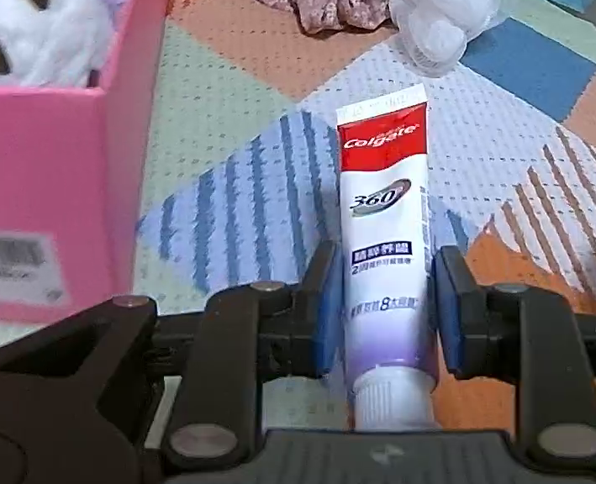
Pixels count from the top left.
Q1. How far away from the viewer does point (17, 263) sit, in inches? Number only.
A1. 7.6

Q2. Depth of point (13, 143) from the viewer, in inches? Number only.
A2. 6.0

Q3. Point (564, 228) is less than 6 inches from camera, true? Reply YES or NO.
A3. NO.

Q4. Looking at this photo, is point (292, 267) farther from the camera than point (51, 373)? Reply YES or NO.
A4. YES.

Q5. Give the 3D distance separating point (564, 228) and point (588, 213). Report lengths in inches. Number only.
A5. 0.9

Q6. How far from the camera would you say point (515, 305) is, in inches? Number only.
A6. 4.1

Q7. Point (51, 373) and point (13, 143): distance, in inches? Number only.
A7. 3.5

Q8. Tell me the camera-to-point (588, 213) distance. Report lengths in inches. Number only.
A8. 12.4

